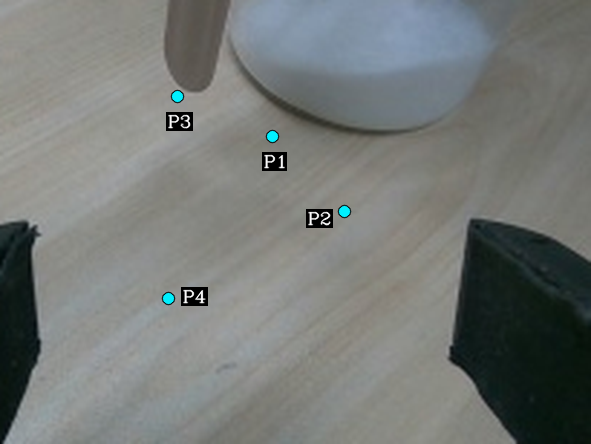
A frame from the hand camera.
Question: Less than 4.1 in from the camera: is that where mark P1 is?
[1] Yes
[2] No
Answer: 2

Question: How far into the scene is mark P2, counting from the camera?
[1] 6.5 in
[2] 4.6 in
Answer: 1

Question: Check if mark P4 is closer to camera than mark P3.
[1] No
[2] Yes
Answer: 2

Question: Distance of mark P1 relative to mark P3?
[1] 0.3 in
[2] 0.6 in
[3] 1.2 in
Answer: 3

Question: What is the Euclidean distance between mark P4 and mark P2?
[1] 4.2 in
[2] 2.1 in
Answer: 2

